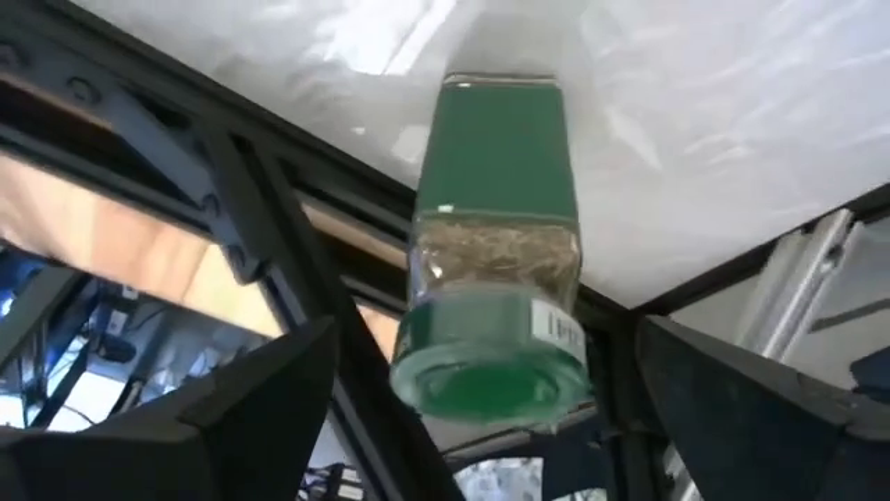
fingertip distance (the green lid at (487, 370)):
10 millimeters
